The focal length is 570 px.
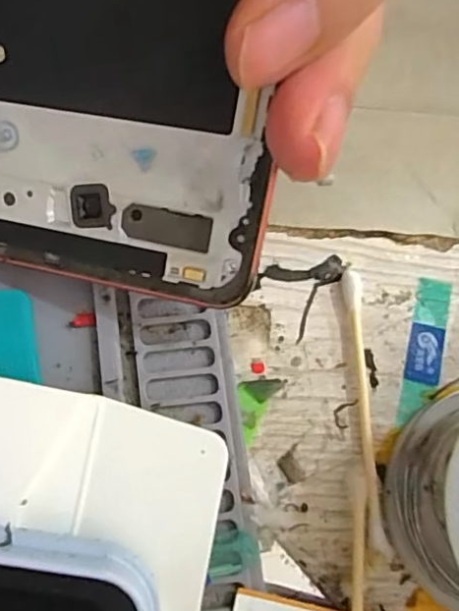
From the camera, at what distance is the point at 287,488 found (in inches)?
5.37

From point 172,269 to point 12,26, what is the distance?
0.200ft

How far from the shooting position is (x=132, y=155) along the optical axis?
0.12m

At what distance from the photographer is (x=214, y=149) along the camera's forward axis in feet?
0.38

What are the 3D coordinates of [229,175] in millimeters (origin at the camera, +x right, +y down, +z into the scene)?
(-1, -26, 116)

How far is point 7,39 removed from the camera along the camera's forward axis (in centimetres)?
11.7

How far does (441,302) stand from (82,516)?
103 mm

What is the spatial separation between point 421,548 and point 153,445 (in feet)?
0.22

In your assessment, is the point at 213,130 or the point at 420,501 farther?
the point at 420,501

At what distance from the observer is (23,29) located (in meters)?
0.12

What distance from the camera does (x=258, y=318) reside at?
14.5 centimetres

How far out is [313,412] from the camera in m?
0.14

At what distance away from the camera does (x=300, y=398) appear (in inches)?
5.61

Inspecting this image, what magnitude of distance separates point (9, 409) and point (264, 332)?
0.06 meters

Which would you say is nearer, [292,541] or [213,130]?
[213,130]

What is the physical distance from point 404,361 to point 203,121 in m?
0.08

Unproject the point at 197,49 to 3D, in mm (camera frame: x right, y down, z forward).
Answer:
(-7, -49, 112)

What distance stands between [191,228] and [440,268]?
0.07 metres

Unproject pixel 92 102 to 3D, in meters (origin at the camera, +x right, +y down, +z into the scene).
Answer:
(-0.029, -0.042, 0.117)

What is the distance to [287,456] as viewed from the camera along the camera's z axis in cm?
13.9
